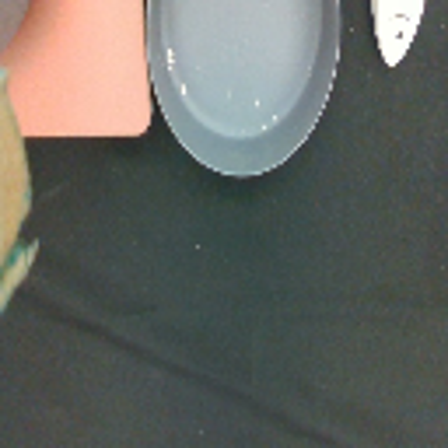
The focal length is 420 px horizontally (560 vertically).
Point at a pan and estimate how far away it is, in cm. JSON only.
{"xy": [243, 78], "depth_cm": 30.2}
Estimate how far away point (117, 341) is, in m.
0.369
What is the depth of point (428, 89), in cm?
30.1
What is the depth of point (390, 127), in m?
0.309
